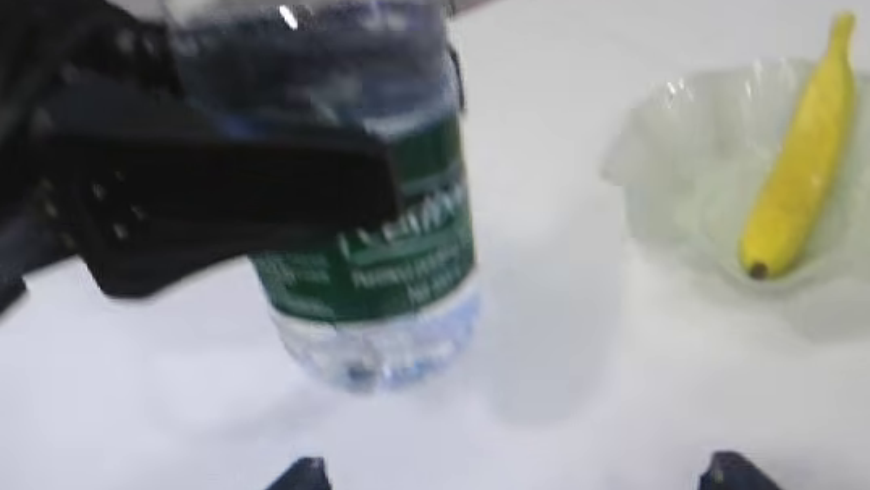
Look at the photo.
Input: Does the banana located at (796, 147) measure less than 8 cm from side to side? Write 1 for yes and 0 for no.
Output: 1
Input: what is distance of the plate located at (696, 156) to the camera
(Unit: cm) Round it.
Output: About 59 cm
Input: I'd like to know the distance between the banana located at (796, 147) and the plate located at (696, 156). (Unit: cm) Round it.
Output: About 8 cm
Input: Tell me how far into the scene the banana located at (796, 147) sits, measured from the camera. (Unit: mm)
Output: About 540 mm
